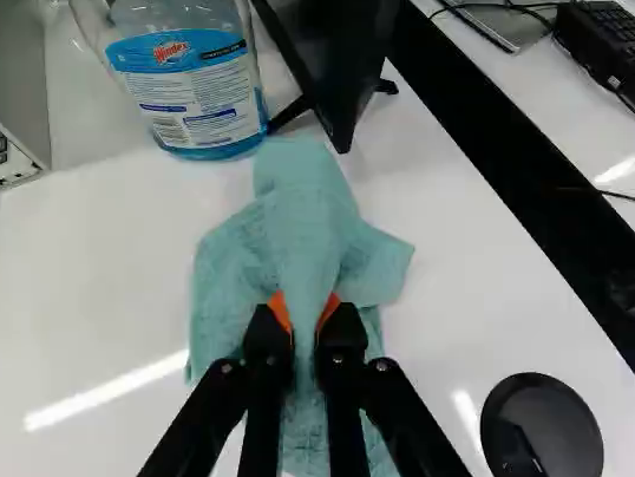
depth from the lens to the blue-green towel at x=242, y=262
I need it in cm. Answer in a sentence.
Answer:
I'd estimate 19.1 cm.
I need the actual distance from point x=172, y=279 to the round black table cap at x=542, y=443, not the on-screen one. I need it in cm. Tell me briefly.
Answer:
Straight line: 30.2 cm.
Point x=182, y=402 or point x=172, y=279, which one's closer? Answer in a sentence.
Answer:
It looks like point x=182, y=402 is nearer.
